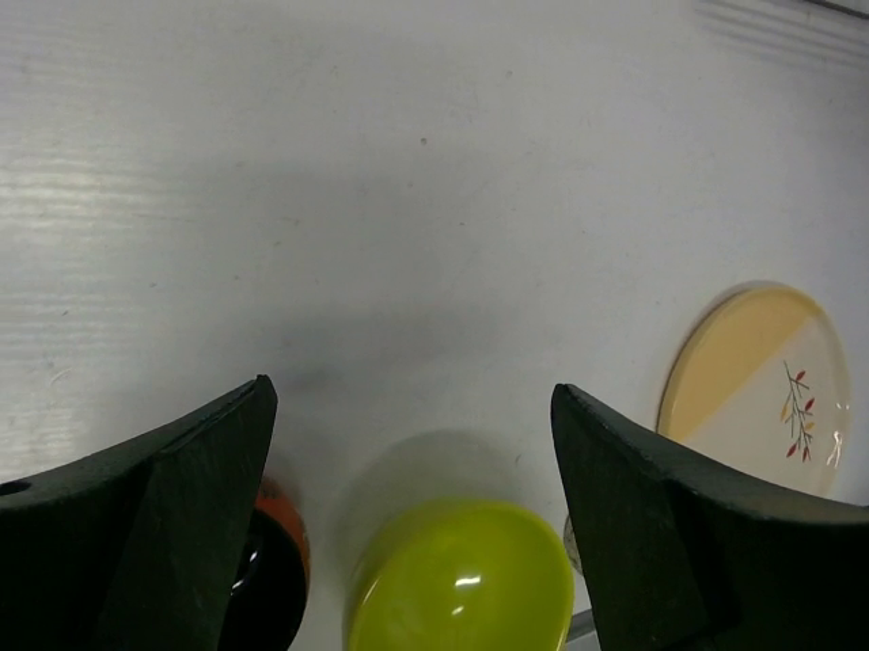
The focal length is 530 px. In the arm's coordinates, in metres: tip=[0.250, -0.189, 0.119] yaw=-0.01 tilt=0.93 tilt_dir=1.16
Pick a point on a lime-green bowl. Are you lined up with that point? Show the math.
Lime-green bowl: pixel (463, 575)
Spot straight below the gripper: (311, 354)
Gap right in the picture ≈ 0.076 m
Gap up in the picture ≈ -0.117 m
Picture right, in the arm's axes = (cos(yaw), sin(yaw)) = (cos(-0.01), sin(-0.01)) = (1.000, -0.010)
Picture up, in the arm's axes = (-sin(yaw), cos(yaw)) = (0.010, 1.000)
Move = gap right × picture right + gap up × picture up = 0.076 × (1.000, -0.010) + (-0.117) × (0.010, 1.000) = (0.075, -0.118) m
Goal = tip + move = (0.250, -0.189) + (0.075, -0.118) = (0.325, -0.307) m
Distance to move = √(0.075² + (-0.118)²) = 0.140 m
Lined up (within 0.02 m)? 0.140 ≥ 0.02, so no
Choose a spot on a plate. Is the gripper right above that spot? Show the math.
Plate: pixel (758, 385)
Spot straight below the gripper: (311, 354)
Gap right in the picture ≈ 0.323 m
Gap up in the picture ≈ -0.033 m
Picture right, in the arm's axes = (cos(yaw), sin(yaw)) = (cos(-0.01), sin(-0.01)) = (1.000, -0.010)
Picture up, in the arm's axes = (-sin(yaw), cos(yaw)) = (0.010, 1.000)
Move = gap right × picture right + gap up × picture up = 0.323 × (1.000, -0.010) + (-0.033) × (0.010, 1.000) = (0.323, -0.036) m
Goal = tip + move = (0.250, -0.189) + (0.323, -0.036) = (0.573, -0.225) m
Distance to move = √(0.323² + (-0.036)²) = 0.325 m
Lined up (within 0.02 m)? 0.325 ≥ 0.02, so no
